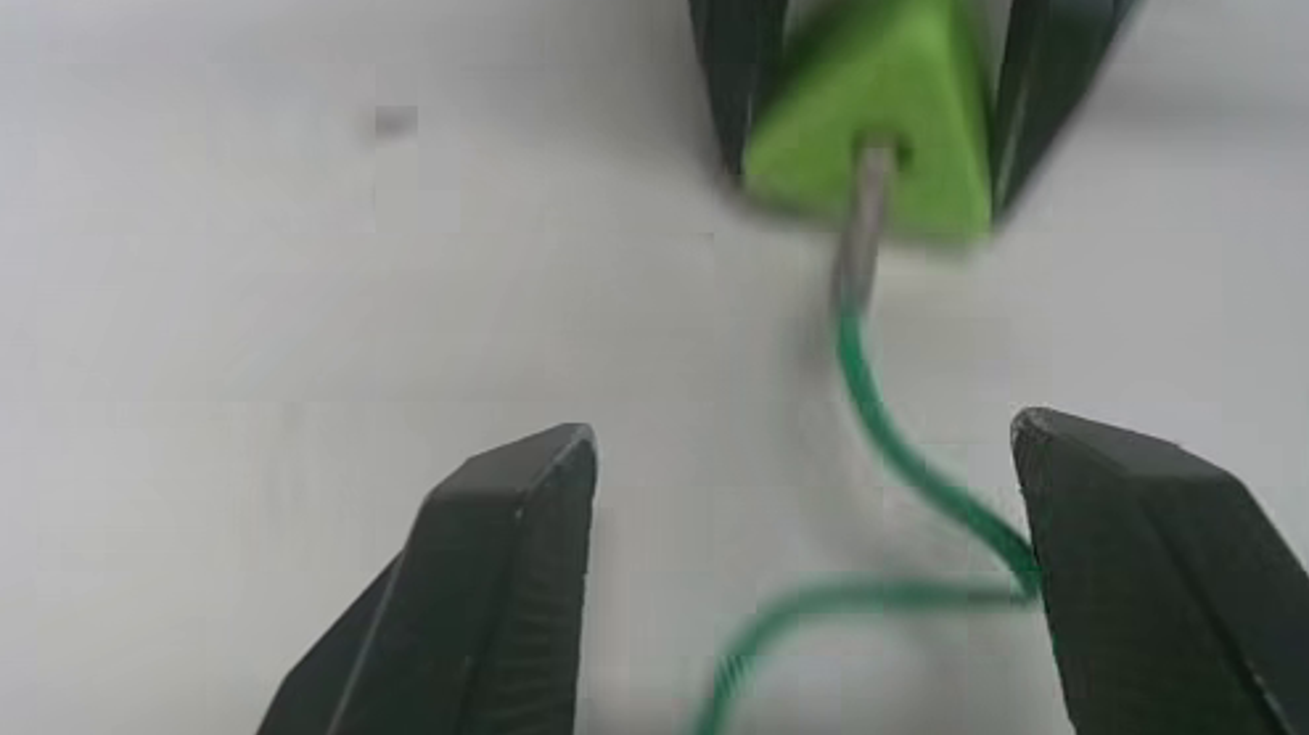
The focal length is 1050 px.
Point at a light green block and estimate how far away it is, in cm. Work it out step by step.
Position in the image: (871, 99)
Edges: (778, 75), (987, 75)
Size in the image = 987 - 778 = 209 px
Real size ≈ 2.6 cm
Distance = focal length · real size / size in the image = 1050 · 2.6 / 209 = 13.1 cm
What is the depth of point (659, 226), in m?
0.137
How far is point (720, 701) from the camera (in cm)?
10.6
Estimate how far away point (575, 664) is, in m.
0.085
